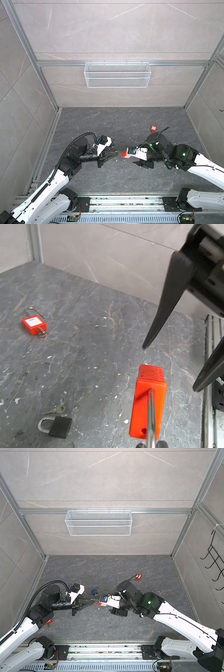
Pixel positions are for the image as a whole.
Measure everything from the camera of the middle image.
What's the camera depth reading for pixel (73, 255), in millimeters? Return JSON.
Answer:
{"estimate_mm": 840}
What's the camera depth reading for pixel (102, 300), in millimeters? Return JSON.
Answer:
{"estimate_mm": 697}
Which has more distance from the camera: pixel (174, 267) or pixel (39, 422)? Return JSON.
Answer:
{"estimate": "pixel (39, 422)"}
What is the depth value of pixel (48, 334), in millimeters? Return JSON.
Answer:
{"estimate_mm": 539}
